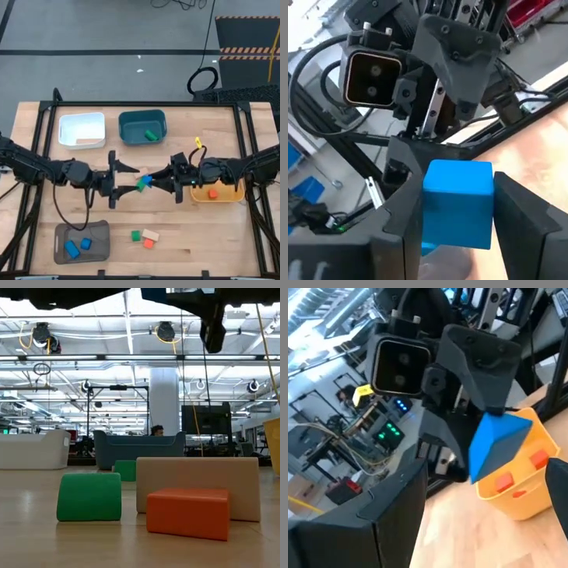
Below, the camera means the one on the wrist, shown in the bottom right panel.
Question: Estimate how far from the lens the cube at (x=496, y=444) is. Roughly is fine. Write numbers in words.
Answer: one hundred nineteen millimetres

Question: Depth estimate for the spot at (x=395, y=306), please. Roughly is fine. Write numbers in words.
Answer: two hundred fifty-two millimetres

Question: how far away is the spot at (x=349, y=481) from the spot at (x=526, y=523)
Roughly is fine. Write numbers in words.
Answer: three thousand seven hundred seventy-nine millimetres

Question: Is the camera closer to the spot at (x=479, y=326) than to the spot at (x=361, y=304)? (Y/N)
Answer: Y

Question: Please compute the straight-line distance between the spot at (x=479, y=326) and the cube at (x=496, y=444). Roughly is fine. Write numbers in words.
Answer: one hundred three millimetres

